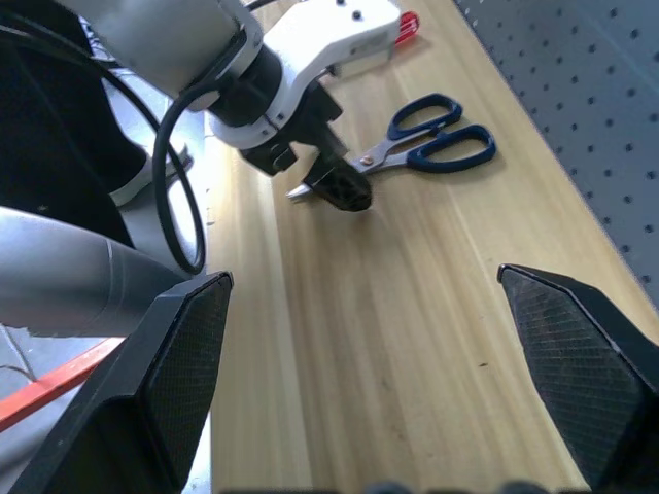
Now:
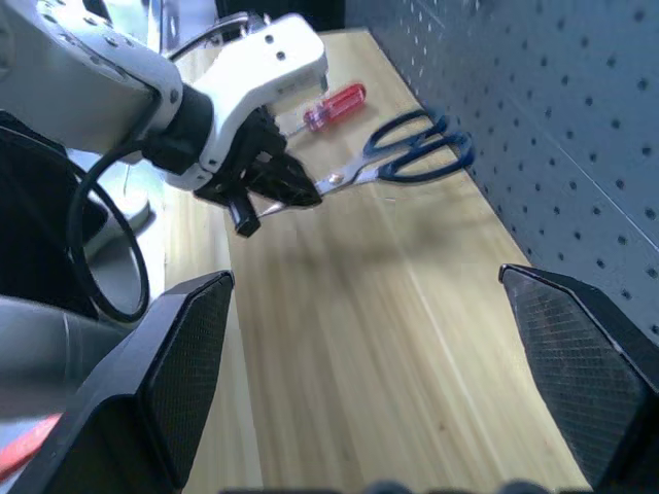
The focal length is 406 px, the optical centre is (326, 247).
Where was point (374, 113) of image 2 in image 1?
[426, 47]
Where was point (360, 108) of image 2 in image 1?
[412, 40]
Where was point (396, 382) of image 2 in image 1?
[437, 319]
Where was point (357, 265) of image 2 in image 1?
[402, 201]
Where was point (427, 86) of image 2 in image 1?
[486, 20]
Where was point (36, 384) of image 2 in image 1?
[82, 304]
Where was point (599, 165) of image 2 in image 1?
out of view
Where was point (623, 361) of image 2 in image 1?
on the gripper
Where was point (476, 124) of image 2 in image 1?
[541, 55]
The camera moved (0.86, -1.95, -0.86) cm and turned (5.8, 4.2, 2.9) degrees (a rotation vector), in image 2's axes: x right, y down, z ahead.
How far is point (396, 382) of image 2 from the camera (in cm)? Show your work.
Match in image 1: (437, 319)
Lens distortion: small
Without the rotation = (437, 319) rotated by (-5.8, -4.2, -2.9) degrees = (412, 356)
Parallax in y = 356 − 382 = -26 px
Pixels from centre = 356 − 247 = 109 px
Depth = (focal length × move down − pixels from centre × move ahead) ÷ parallax = (406 × (-1.95) − 109 × (-0.86)) ÷ (-26) = (-791.7 − (-93.74)) ÷ (-26) = -697.96 ÷ (-26) = 26.8 cm
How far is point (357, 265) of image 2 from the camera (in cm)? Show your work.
Match in image 1: (402, 201)
Lens distortion: small
Without the rotation = (402, 201) rotated by (-5.8, -4.2, -2.9) degrees = (370, 240)
Parallax in y = 240 − 265 = -25 px
Pixels from centre = 240 − 247 = -7 px
Depth = (focal length × move down − pixels from centre × move ahead) ÷ parallax = (406 × (-1.95) − (-7) × (-0.86)) ÷ (-25) = (-791.7 − 6.02) ÷ (-25) = -797.72 ÷ (-25) = 31.9 cm
